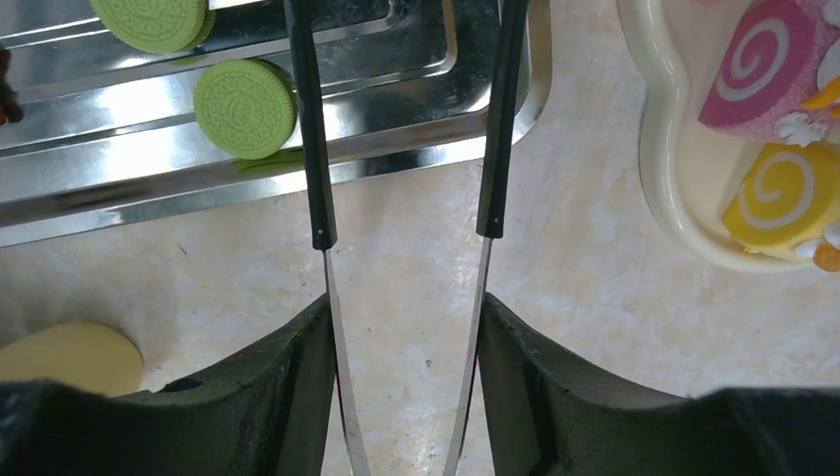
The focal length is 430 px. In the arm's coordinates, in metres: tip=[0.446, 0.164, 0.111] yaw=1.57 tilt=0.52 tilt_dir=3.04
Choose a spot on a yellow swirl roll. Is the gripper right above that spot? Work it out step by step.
Yellow swirl roll: pixel (783, 210)
Spot straight below the gripper: (402, 222)
Gap right in the picture ≈ 0.184 m
Gap up in the picture ≈ 0.015 m
Picture right, in the arm's axes = (cos(yaw), sin(yaw)) = (cos(1.57), sin(1.57)) = (0.001, 1.000)
Picture up, in the arm's axes = (-sin(yaw), cos(yaw)) = (-1.000, 0.001)
Move = gap right * picture right + gap up * picture up = 0.184 * (0.001, 1.000) + 0.015 * (-1.000, 0.001) = (-0.015, 0.184) m
Target = tip + move = (0.446, 0.164) + (-0.015, 0.184) = (0.431, 0.348) m
Distance to move = sqrt((-0.015)^2 + 0.184^2) = 0.185 m
Lined up (within 0.02 m)? 0.185 >= 0.02, so no
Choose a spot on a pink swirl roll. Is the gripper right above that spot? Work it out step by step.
Pink swirl roll: pixel (765, 81)
Spot straight below the gripper: (402, 222)
Gap right in the picture ≈ 0.153 m
Gap up in the picture ≈ 0.073 m
Picture right, in the arm's axes = (cos(yaw), sin(yaw)) = (cos(1.57), sin(1.57)) = (0.001, 1.000)
Picture up, in the arm's axes = (-sin(yaw), cos(yaw)) = (-1.000, 0.001)
Move = gap right * picture right + gap up * picture up = 0.153 * (0.001, 1.000) + 0.073 * (-1.000, 0.001) = (-0.073, 0.153) m
Target = tip + move = (0.446, 0.164) + (-0.073, 0.153) = (0.373, 0.317) m
Distance to move = sqrt((-0.073)^2 + 0.153^2) = 0.170 m
Lined up (within 0.02 m)? 0.170 >= 0.02, so no
